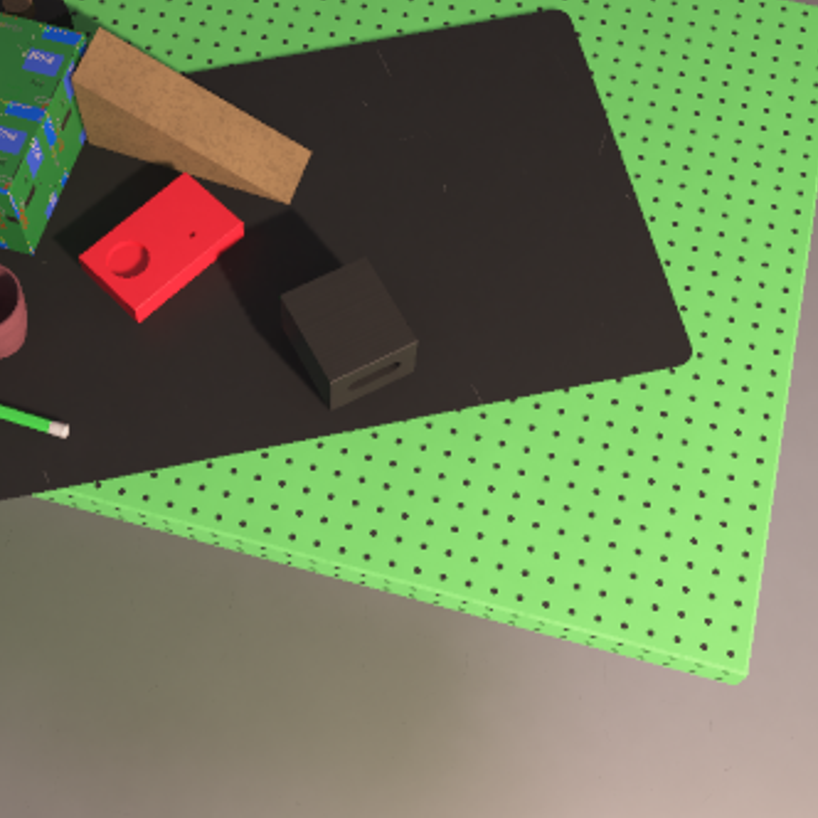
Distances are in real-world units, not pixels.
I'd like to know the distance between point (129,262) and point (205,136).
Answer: About 100 millimeters
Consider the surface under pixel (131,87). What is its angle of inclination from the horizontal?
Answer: About 26°
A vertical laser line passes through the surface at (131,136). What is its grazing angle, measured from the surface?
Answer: About 0°
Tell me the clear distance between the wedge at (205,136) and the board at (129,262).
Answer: About 9 millimeters
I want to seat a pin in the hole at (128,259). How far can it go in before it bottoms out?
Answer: About 6 millimeters
